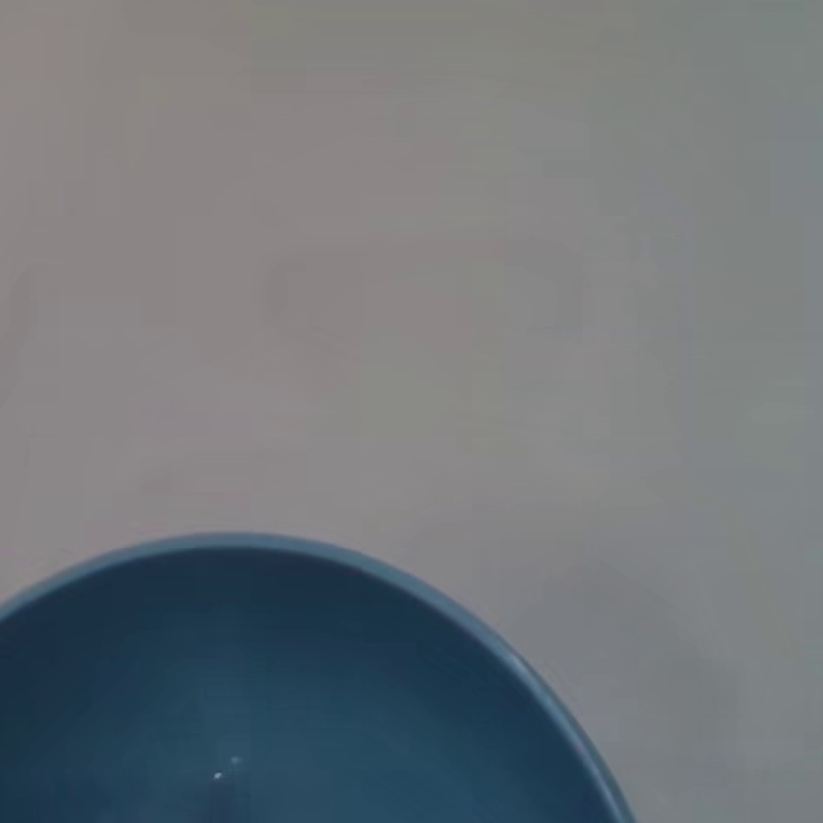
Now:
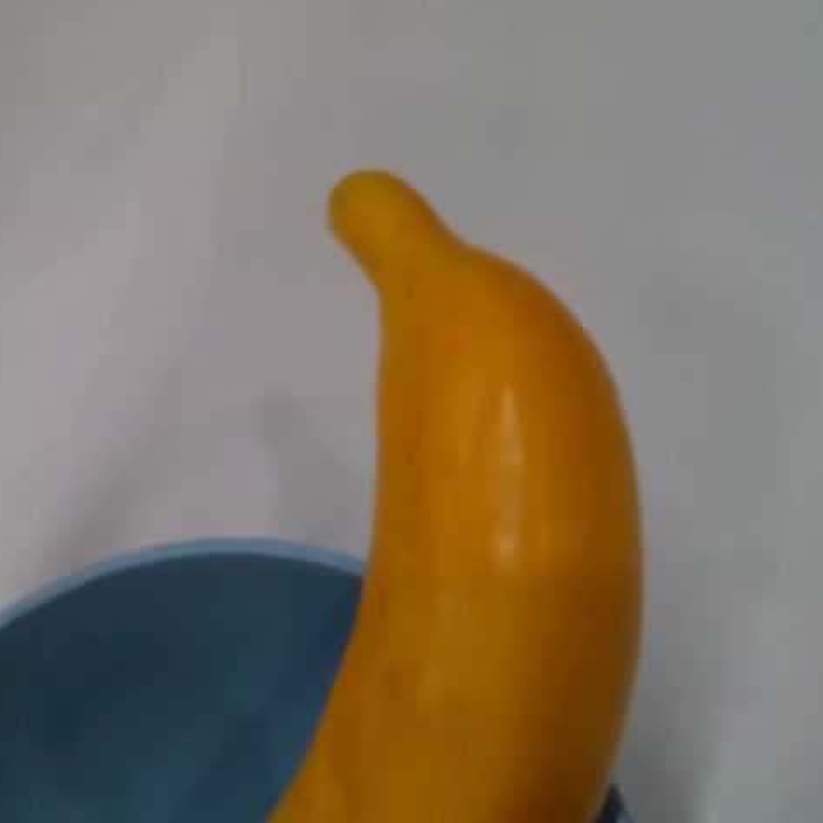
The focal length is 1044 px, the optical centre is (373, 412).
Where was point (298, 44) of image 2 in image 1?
[94, 121]
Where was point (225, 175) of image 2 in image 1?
[15, 236]
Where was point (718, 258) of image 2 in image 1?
[453, 306]
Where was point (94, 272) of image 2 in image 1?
out of view
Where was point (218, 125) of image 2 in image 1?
[13, 192]
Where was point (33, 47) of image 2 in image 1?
out of view
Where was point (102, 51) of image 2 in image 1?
out of view
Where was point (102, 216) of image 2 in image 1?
out of view
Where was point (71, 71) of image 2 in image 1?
out of view
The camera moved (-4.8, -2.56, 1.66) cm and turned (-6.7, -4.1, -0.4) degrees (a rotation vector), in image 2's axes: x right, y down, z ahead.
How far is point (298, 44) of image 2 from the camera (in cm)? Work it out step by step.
Same point in image 1: (94, 121)
Lens distortion: small
Corrected for the turn = (94, 121) rotated by (6.7, 4.1, 0.4) degrees = (166, -11)
Disparity in x = 166 - 298 = -132 px
Pixels from centre = 166 - 373 = -207 px
Depth = (focal length * move right - pixels from centre * move ahead) / disparity = (1044 * (-4.8) - (-207) * 1.66) / (-132) = (-5011.2 - (-343.62)) / (-132) = -4667.58 / (-132) = 35.4 cm
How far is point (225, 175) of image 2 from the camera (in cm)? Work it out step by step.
Same point in image 1: (15, 236)
Lens distortion: small
Corrected for the turn = (15, 236) rotated by (6.7, 4.1, 0.4) degrees = (90, 110)
Disparity in x = 90 - 225 = -135 px
Pixels from centre = 90 - 373 = -283 px
Depth = (focal length * move right - pixels from centre * move ahead) / disparity = (1044 * (-4.8) - (-283) * 1.66) / (-135) = (-5011.2 - (-469.78)) / (-135) = -4541.42 / (-135) = 33.6 cm
